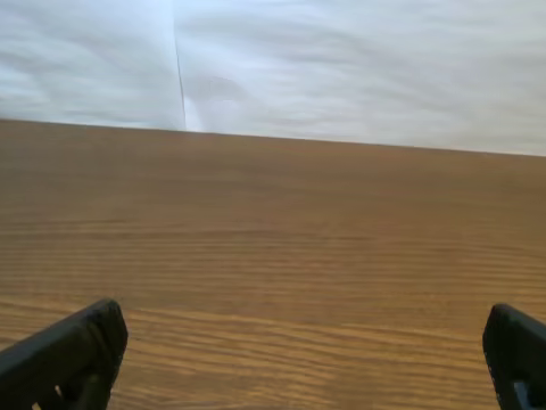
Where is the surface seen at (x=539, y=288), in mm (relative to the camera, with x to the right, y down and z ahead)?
(256, 80, 335)

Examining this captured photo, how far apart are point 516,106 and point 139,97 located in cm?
60.4

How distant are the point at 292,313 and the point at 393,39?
16.57 inches

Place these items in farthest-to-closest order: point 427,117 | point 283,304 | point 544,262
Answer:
point 427,117 > point 544,262 > point 283,304

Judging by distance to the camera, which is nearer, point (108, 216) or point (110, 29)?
point (108, 216)

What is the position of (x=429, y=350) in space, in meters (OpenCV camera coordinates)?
(0.124, 0.115, 0.283)

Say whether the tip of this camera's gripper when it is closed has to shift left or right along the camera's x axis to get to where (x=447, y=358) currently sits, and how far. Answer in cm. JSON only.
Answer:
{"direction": "right", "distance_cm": 12.7}

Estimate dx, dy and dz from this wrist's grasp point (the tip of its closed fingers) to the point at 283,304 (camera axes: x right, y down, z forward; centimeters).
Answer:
(0.2, 5.6, 22.8)

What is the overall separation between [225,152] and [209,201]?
140 millimetres

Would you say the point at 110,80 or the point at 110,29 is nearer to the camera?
the point at 110,29

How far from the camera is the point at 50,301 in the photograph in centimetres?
33.4

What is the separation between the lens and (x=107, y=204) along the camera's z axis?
18.18 inches

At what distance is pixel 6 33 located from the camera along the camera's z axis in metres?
0.612

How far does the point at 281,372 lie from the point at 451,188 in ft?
1.175

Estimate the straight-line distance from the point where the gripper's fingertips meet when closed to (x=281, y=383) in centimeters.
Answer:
19.0

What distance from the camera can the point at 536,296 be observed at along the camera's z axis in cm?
32.7

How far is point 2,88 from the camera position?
66.4cm

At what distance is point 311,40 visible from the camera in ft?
1.781

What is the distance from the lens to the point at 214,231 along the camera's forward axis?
41.5 cm

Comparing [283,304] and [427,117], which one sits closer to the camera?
[283,304]

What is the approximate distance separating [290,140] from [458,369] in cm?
43.6

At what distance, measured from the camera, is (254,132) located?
63.6 centimetres

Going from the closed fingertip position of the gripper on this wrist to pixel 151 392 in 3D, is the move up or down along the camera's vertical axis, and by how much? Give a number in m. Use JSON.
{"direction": "down", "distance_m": 0.097}

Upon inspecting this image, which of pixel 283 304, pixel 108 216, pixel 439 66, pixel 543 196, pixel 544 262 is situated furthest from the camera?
pixel 439 66

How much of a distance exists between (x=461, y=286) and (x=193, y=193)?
12.89 inches

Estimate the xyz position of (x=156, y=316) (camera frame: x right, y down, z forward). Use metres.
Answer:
(-0.096, 0.093, 0.318)

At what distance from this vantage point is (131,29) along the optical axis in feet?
1.893
